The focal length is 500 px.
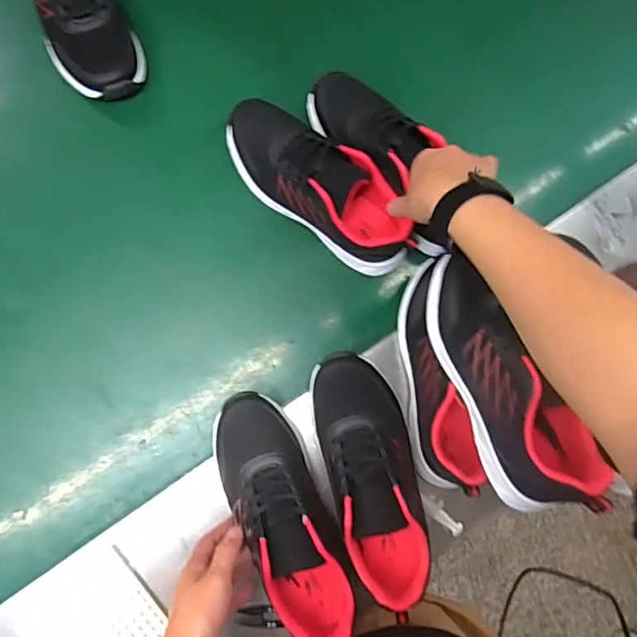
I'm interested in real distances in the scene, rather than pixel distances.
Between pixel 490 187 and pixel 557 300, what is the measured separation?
12.3cm

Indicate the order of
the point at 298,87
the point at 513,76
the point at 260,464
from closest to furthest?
the point at 260,464 → the point at 298,87 → the point at 513,76

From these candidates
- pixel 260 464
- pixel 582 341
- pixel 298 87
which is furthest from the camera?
pixel 298 87

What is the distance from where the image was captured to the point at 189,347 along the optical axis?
617mm

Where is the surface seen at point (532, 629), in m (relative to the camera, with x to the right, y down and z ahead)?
(0.563, 0.818, 1.309)

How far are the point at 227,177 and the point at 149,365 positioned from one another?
0.254 metres

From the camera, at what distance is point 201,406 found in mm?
598

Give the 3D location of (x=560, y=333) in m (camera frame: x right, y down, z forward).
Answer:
(0.142, 0.009, 0.298)

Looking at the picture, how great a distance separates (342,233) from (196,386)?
0.252 meters

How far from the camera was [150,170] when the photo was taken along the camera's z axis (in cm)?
62.2

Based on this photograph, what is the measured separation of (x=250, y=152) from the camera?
60.0 centimetres

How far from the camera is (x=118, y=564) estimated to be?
1.759 feet

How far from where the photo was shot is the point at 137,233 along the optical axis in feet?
2.026

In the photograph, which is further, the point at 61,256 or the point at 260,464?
the point at 61,256

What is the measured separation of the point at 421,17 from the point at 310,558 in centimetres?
78.9

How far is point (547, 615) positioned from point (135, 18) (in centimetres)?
158.6

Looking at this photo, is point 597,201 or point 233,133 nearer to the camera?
point 233,133

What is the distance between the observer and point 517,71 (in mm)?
758

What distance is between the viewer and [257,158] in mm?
596

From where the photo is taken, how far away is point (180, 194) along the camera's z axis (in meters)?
0.628

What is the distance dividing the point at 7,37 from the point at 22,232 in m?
0.249

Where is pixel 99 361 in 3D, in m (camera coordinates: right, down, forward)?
(-0.264, 0.052, 0.600)
